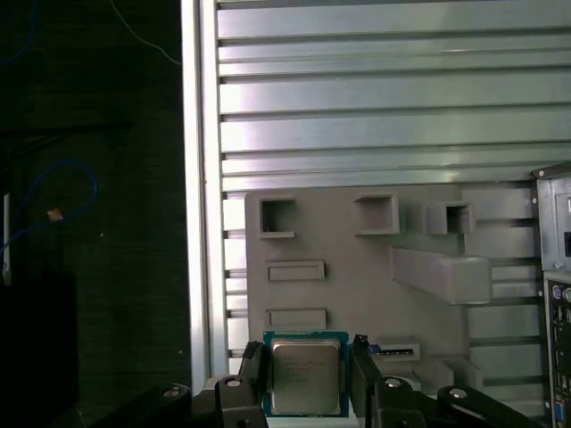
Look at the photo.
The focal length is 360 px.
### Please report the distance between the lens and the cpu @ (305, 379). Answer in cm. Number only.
14.9

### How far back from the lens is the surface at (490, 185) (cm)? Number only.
36.2

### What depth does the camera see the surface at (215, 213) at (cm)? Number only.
36.1

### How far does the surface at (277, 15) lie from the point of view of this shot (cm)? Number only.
36.9

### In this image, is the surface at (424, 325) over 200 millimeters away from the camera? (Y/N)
Y

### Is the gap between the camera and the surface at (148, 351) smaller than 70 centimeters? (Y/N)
N

